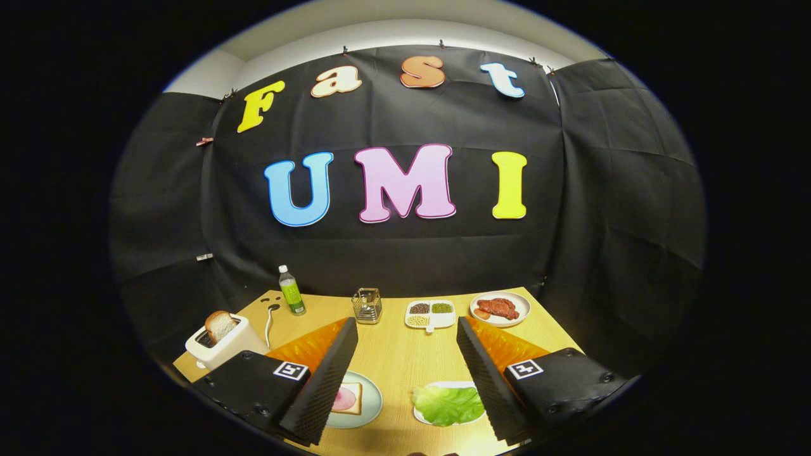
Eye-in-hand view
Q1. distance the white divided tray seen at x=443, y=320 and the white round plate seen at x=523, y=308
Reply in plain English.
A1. Close to 268 millimetres.

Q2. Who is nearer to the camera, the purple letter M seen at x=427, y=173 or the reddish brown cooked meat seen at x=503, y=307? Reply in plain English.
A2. The reddish brown cooked meat is in front.

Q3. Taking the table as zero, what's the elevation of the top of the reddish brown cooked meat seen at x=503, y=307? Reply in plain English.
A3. Its top is 49 millimetres up.

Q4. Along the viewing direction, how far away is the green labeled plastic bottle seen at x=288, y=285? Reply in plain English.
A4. I'd say 611 millimetres.

